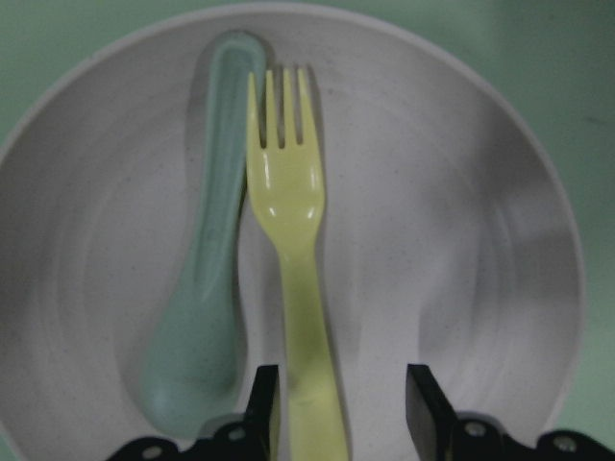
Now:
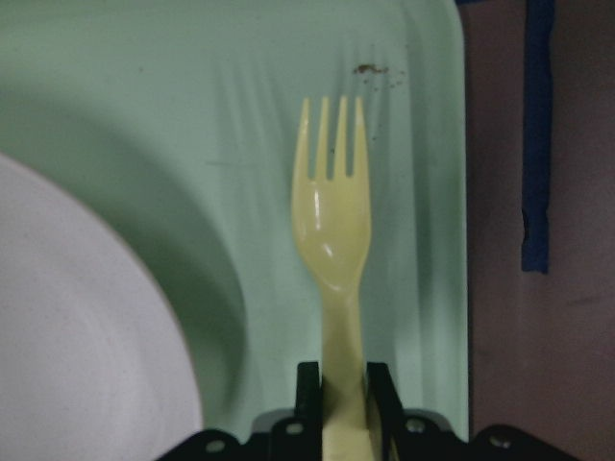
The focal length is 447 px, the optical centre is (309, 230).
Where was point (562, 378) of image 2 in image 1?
out of view
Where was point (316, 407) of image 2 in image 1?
on the gripper
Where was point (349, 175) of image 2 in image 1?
moved
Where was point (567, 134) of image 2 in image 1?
out of view
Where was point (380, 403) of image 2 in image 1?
on the gripper
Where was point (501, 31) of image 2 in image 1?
out of view
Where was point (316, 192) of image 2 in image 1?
moved
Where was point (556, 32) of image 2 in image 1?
out of view
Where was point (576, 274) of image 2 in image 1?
out of view
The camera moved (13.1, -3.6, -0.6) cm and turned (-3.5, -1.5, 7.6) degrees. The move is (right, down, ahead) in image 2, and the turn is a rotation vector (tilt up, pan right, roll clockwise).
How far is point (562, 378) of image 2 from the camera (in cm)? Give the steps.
In image 1: out of view, so can't triangulate
Estimated depth ≈ 18.6 cm
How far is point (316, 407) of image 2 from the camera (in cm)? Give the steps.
In image 1: it moves with the camera, so can't triangulate
Estimated depth ≈ 12.7 cm
